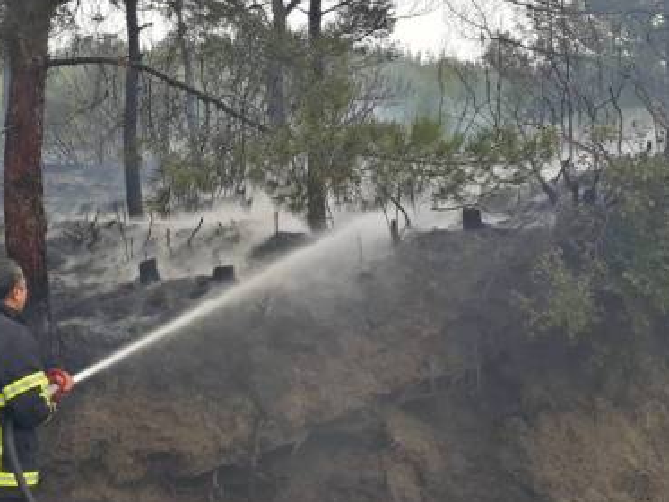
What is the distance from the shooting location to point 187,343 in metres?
8.69

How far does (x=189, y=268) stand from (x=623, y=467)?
224 inches

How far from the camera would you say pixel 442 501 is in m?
7.97

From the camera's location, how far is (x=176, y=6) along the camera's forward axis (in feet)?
27.9

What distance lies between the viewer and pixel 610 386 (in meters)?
8.74

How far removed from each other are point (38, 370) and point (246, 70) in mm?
4627

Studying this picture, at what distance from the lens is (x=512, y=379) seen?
8.76 m

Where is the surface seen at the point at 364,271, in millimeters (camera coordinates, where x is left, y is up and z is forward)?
(-302, -209, 9657)

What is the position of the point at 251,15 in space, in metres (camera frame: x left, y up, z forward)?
(0.75, 2.15, 8.51)

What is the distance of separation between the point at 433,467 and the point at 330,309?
6.14ft

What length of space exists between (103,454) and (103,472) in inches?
5.8

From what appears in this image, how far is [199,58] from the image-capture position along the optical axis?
8.93 m

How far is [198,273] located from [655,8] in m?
9.31

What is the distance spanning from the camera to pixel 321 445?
8.27 meters

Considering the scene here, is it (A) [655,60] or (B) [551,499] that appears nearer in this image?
(B) [551,499]

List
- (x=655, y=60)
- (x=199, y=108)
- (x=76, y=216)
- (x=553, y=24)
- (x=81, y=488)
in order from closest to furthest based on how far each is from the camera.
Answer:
(x=81, y=488) → (x=199, y=108) → (x=553, y=24) → (x=76, y=216) → (x=655, y=60)

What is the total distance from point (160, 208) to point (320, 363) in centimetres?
208

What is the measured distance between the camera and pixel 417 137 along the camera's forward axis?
775cm

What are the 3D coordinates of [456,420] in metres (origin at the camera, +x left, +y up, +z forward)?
(-1.08, -1.52, 8.62)

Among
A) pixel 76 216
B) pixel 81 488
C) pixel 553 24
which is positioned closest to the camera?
pixel 81 488

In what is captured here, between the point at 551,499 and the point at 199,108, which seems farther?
the point at 199,108

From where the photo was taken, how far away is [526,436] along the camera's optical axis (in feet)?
27.5
